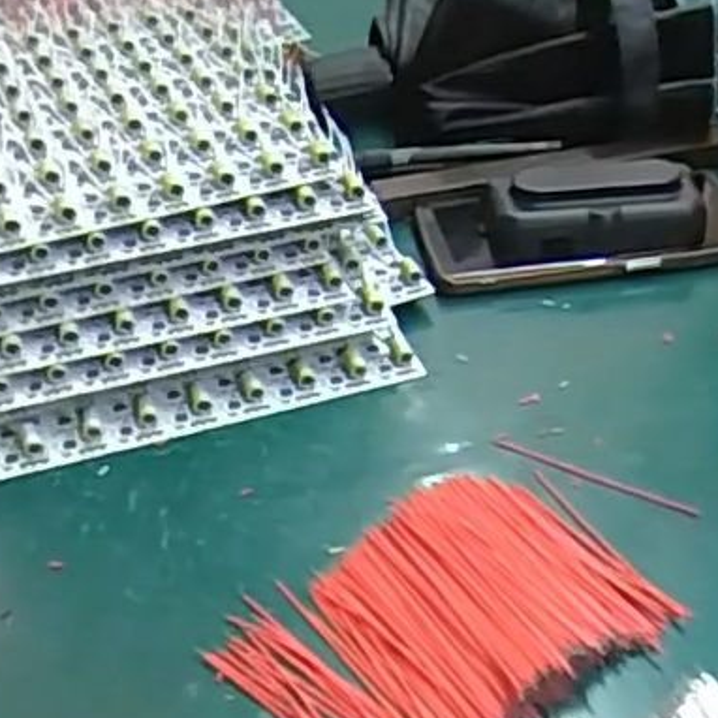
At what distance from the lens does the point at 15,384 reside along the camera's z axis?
17.06 inches

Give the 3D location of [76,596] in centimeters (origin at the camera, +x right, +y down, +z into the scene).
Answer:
(-9.8, 8.3, 37.7)

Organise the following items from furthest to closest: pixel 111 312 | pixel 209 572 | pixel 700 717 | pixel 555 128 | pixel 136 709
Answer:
1. pixel 555 128
2. pixel 111 312
3. pixel 209 572
4. pixel 136 709
5. pixel 700 717

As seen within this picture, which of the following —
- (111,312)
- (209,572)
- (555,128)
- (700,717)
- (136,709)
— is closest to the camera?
(700,717)

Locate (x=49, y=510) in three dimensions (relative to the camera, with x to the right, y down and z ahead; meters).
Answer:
(-0.118, 0.058, 0.413)

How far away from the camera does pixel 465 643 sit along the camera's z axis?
0.34 meters

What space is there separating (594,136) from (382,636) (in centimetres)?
33.4

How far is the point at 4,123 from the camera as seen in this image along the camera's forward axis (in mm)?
523

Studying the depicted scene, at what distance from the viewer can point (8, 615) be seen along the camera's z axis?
372 millimetres

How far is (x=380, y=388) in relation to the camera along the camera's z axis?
46.3 cm

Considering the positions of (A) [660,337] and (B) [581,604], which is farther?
(A) [660,337]

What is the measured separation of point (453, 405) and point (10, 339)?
0.18 meters

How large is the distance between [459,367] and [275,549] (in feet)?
0.42

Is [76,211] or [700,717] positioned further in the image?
[76,211]

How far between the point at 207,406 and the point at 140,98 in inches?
7.04

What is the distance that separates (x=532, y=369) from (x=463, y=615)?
146mm

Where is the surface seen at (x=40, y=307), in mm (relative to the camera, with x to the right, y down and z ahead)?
(-130, -21, 443)

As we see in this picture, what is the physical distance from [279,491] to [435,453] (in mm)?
63

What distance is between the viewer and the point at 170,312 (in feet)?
1.48

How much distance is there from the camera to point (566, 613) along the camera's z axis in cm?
34.1

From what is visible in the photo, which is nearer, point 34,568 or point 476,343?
point 34,568

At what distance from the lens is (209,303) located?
45.4cm

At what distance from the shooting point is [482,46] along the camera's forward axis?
58.6 cm
